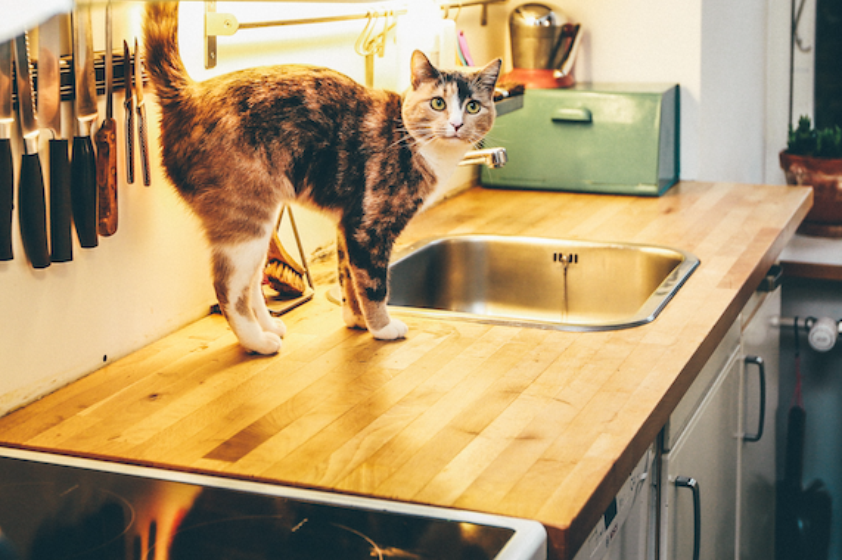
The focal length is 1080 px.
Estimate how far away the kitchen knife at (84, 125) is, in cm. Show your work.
Edges: (84, 5), (84, 247)
True size across the view ≈ 31.4 cm
Size in the image = 247 − 5 = 242 px
Depth = focal length × true size / size in the image = 1080 × 31.4 / 242 = 140.1 cm
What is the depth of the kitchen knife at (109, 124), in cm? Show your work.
Edges: (106, 7), (109, 235)
True size across the view ≈ 31.1 cm
Size in the image = √((109 − 106)² + (235 − 7)²) = 228 px
Depth = focal length × true size / size in the image = 1080 × 31.1 / 228 = 147.3 cm
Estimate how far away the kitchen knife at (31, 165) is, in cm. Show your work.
Edges: (16, 38), (37, 267)
True size across the view ≈ 28.4 cm
Size in the image = √((37 − 16)² + (267 − 38)²) = 230 px
Depth = focal length × true size / size in the image = 1080 × 28.4 / 230 = 133.4 cm
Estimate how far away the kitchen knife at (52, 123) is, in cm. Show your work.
Edges: (45, 22), (60, 262)
True size across the view ≈ 30.7 cm
Size in the image = √((60 − 45)² + (262 − 22)²) = 240 px
Depth = focal length × true size / size in the image = 1080 × 30.7 / 240 = 138.2 cm
